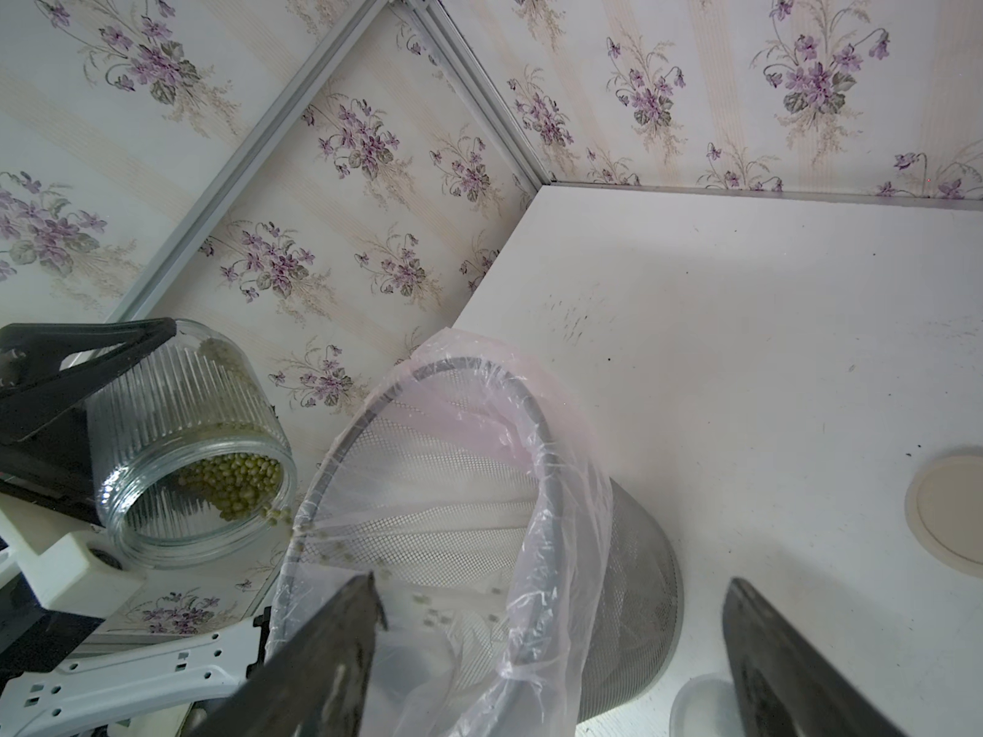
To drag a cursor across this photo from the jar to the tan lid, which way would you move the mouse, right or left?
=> right
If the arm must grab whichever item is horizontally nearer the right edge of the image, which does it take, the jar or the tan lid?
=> the tan lid
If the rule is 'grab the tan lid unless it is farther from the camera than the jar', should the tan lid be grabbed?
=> no
